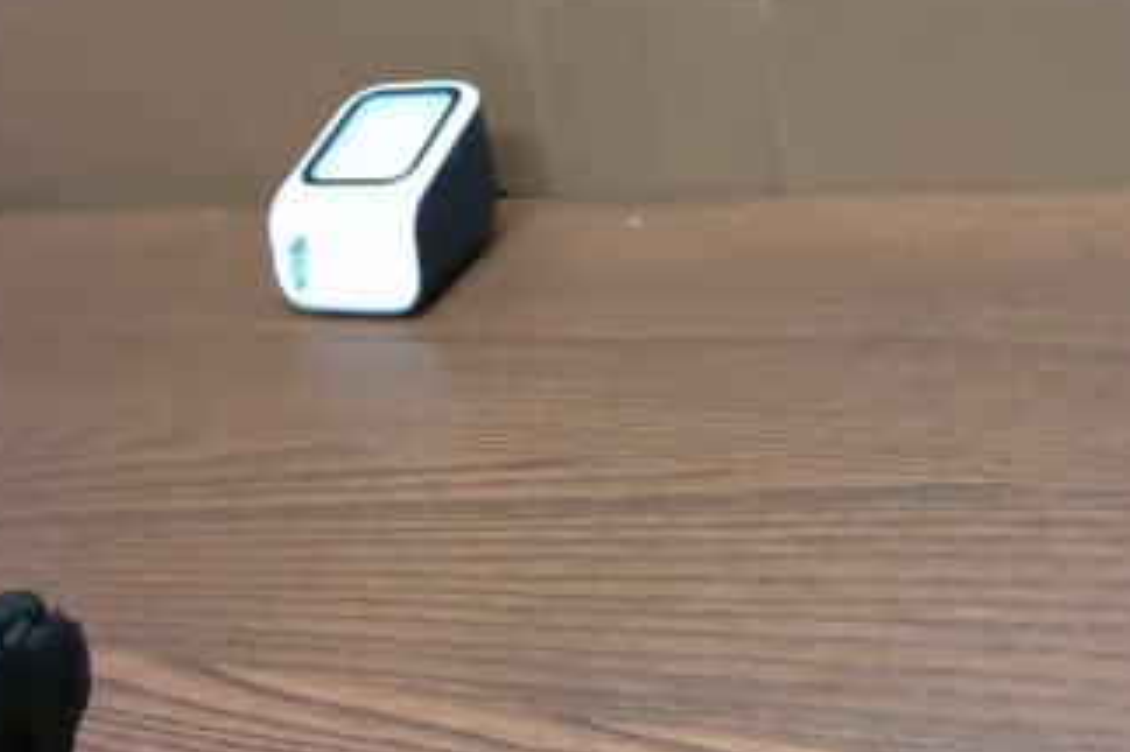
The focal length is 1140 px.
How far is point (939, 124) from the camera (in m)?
0.62
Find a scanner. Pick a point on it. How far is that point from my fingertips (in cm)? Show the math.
Where the fingertips would meet: at (662, 657), depth ≈ 9.5 cm
Scanner: at (386, 197), depth ≈ 57.4 cm
Forward = object depth − fingertip depth = 57.4 − 9.5 = 47.9 cm
Right of the fingertips ≈ -14.0 cm
Down from the fingertips ≈ -5.6 cm
Straight-line distance = √(forward² + right² + down²) = √(47.9² + (-14.0)² + (-5.6)²) = 50.2 cm
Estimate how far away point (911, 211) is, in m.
0.62
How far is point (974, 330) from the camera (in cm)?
49.4
